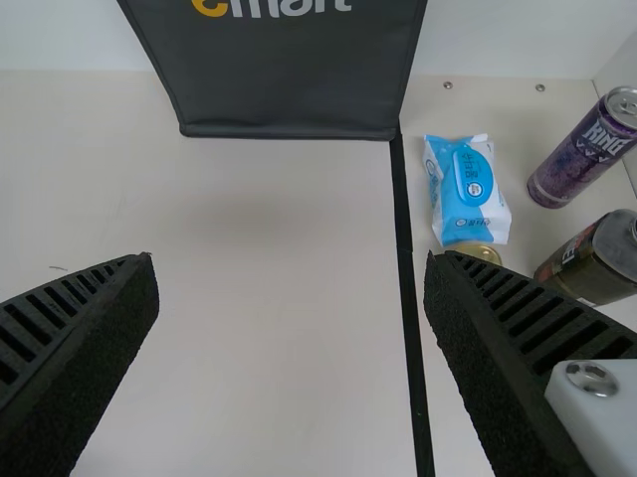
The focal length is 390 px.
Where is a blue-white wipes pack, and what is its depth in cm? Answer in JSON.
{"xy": [472, 213], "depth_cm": 44.5}
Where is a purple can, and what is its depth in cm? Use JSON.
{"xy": [604, 134], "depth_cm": 38.1}
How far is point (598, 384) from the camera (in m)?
0.061
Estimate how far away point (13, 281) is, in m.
0.450
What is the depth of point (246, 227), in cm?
48.4
